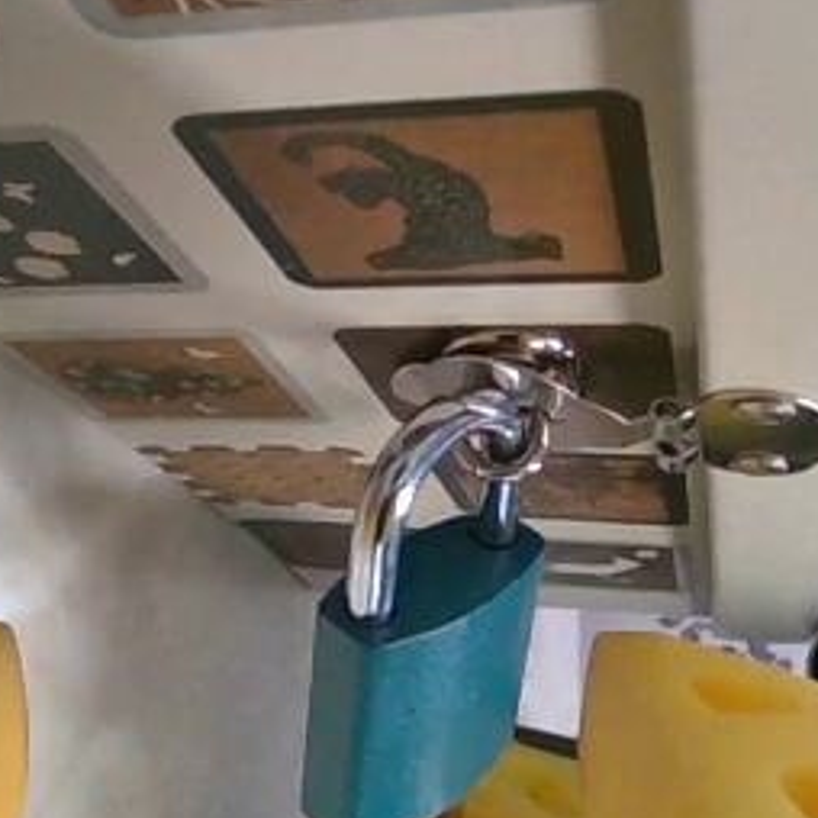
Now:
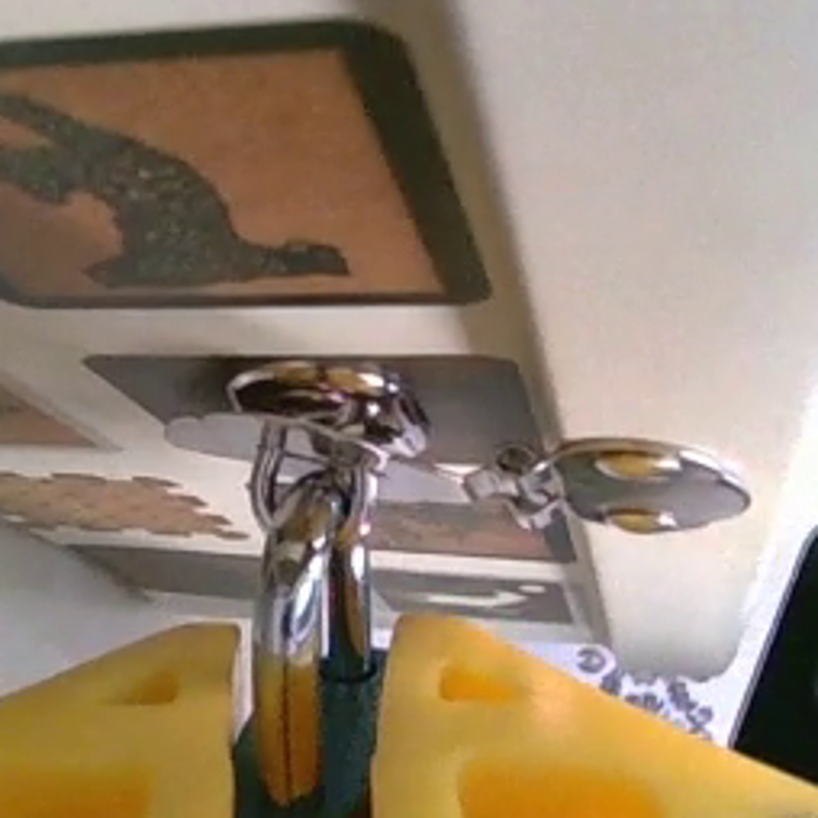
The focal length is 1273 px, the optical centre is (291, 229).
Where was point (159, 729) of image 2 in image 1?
moved
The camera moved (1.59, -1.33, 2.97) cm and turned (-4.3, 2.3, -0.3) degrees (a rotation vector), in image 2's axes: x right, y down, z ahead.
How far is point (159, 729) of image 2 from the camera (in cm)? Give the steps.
In image 1: it moved, so can't triangulate
Estimated depth ≈ 7.4 cm
